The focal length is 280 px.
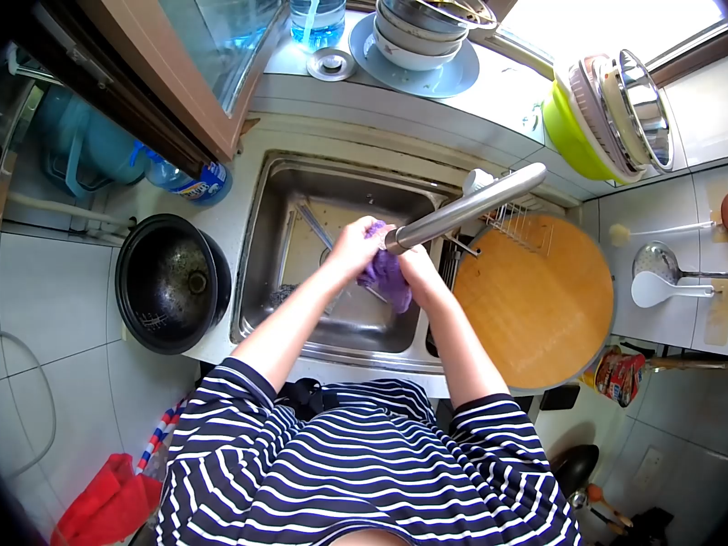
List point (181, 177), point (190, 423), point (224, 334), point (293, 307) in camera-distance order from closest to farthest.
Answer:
point (190, 423), point (293, 307), point (181, 177), point (224, 334)

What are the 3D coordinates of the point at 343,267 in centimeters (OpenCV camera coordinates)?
(-2.7, -0.8, 37.5)

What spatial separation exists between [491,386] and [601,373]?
0.489 meters

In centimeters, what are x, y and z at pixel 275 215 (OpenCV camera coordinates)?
(-22.9, -14.8, 68.5)

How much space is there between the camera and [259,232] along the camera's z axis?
0.683 metres

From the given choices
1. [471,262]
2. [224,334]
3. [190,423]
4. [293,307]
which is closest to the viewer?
[190,423]

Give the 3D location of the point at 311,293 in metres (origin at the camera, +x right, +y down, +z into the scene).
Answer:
(-0.068, 0.026, 0.355)

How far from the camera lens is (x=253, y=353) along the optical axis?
0.973ft

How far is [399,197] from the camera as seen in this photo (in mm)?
772

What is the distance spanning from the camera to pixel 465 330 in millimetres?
354

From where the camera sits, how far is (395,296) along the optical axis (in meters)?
0.500

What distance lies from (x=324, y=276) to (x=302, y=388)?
0.779 feet

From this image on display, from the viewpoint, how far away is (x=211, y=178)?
0.436 metres

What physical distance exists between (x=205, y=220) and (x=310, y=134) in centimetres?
28.9

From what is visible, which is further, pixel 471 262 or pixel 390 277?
pixel 471 262

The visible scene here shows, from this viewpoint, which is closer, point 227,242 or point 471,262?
point 227,242

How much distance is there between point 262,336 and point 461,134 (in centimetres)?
48.1

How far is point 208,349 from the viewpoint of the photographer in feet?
1.700

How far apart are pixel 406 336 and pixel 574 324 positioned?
38.7 centimetres

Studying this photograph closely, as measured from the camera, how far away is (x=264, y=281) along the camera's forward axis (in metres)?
0.709

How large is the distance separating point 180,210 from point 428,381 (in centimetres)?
66.0

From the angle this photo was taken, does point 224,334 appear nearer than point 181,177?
No

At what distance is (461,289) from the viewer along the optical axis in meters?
0.614
